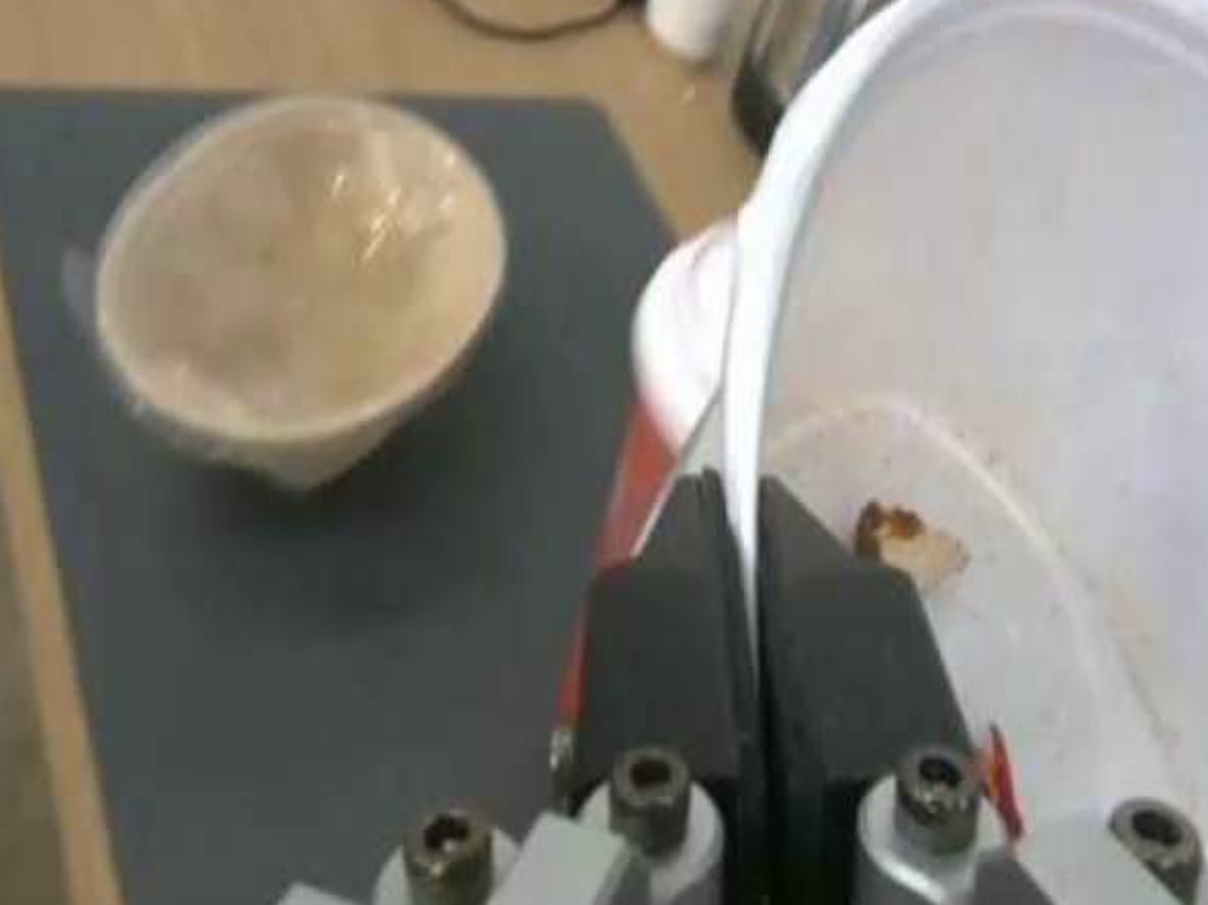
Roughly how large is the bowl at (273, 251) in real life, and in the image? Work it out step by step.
Physical size: about 16.3 cm
Opposite edges: (179, 141), (410, 411)
Size in pixels = sqrt((410 - 179)^2 + (411 - 141)^2) = 355 px
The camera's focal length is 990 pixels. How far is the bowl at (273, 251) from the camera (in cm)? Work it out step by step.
Depth = focal length * physical size / size in pixels = 990 * 16.3 / 355 = 45.5 cm
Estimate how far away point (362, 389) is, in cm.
48.0
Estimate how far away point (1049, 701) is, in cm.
22.0
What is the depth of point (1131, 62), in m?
0.195
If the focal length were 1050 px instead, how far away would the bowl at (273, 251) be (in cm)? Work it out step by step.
Depth = focal length * physical size / size in pixels = 1050 * 16.3 / 355 = 48.2 cm
